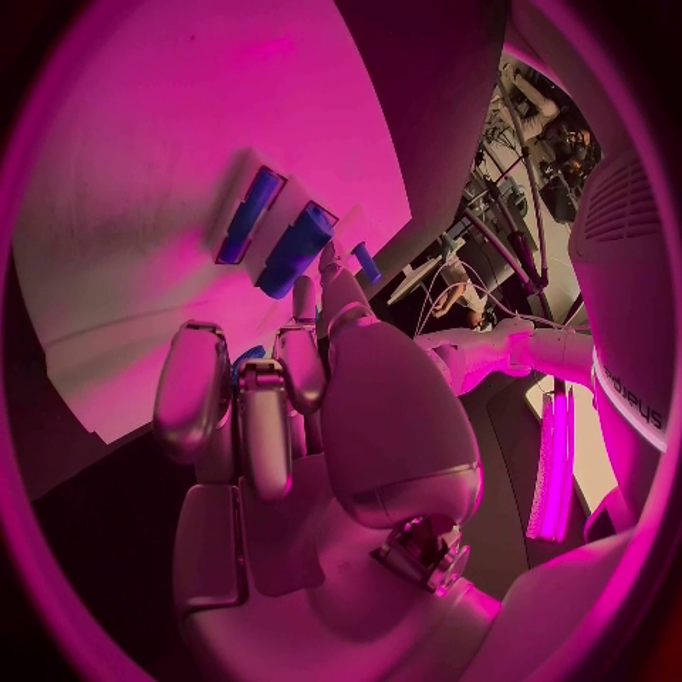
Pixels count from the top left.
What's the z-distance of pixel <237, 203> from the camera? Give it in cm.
7.9 cm

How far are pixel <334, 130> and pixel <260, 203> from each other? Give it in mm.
56 mm

